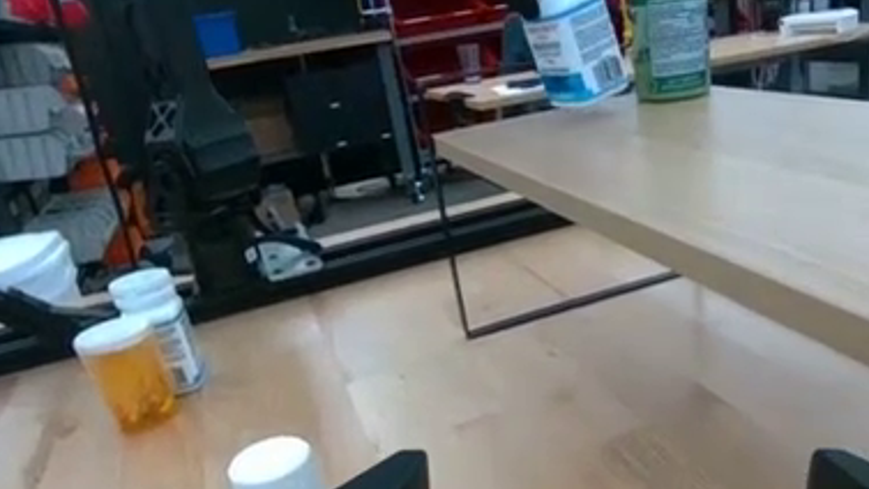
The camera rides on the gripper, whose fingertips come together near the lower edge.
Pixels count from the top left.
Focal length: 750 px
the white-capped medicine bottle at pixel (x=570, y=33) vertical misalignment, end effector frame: up: 3 inches
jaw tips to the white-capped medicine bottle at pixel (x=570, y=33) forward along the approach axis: 15 inches
